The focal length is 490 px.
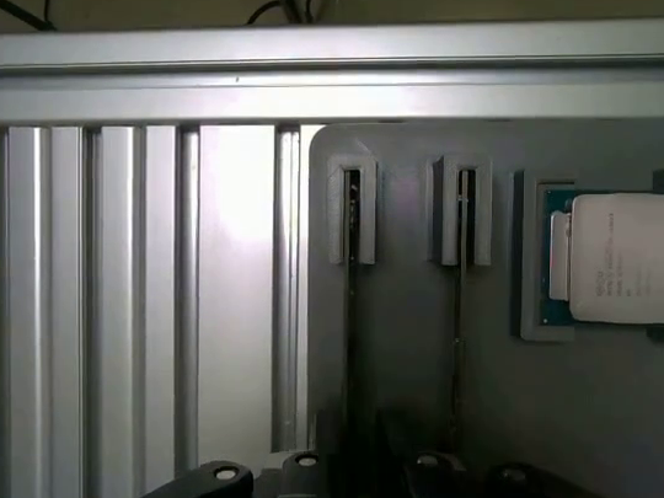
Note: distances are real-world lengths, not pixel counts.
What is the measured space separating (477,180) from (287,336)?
0.304 ft

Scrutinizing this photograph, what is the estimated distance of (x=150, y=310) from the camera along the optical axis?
19.0cm

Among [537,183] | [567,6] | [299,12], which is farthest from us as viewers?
[567,6]

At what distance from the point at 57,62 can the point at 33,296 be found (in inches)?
3.77

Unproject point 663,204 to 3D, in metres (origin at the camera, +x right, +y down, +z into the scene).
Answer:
(0.105, -0.014, 0.156)

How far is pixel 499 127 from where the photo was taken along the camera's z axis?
0.570 ft

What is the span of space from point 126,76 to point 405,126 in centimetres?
11.4

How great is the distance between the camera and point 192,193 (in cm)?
19.1

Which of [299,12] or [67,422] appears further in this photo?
[299,12]

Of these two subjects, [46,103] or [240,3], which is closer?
[46,103]

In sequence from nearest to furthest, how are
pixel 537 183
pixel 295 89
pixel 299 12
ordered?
pixel 537 183 → pixel 295 89 → pixel 299 12

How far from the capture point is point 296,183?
188 millimetres

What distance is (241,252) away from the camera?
18.7 cm

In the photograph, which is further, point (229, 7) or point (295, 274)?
point (229, 7)

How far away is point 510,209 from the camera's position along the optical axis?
0.561ft

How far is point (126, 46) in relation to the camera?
0.187m

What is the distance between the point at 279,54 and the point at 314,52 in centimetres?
1.3

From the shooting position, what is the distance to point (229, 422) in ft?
0.620

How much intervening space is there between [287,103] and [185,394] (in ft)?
0.400

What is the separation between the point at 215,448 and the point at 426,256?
0.111 metres

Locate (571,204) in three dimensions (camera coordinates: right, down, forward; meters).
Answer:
(0.078, -0.015, 0.160)

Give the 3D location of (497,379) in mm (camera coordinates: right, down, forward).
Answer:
(59, 46, 174)

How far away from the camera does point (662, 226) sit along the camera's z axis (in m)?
0.156
